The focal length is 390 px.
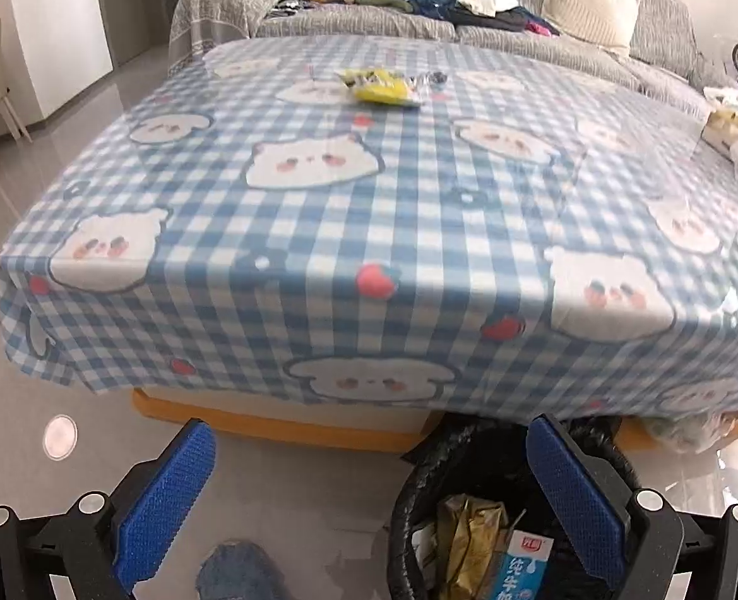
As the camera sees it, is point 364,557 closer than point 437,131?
No

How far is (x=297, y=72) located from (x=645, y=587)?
0.537 meters

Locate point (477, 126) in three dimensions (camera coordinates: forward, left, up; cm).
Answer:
(34.0, -10.4, 16.9)

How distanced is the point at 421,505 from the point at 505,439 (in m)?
0.117

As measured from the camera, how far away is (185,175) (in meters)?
0.274

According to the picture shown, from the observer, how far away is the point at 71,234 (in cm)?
23.2

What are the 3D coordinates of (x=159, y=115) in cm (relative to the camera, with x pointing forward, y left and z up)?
(36.3, 23.9, 21.5)

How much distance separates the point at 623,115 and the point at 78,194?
68.8 cm

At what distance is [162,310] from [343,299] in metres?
0.125

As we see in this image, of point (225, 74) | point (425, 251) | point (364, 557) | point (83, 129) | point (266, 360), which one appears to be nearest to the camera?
point (425, 251)

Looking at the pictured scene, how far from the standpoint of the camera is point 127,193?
26.3 centimetres

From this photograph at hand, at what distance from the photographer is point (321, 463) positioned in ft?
1.941

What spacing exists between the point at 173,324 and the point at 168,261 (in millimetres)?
53

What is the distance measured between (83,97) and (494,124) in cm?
293.8

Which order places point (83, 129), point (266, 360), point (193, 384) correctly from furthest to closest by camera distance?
point (83, 129)
point (193, 384)
point (266, 360)

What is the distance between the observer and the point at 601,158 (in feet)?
1.078

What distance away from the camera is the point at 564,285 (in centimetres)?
21.1

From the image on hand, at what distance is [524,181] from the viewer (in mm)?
280

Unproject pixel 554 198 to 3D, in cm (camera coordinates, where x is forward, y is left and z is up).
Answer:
(26.9, -14.2, 7.9)

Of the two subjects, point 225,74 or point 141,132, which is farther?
point 225,74

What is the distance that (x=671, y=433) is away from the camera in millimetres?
400

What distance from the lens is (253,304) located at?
0.221 metres

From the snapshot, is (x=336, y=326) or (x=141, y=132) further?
(x=141, y=132)
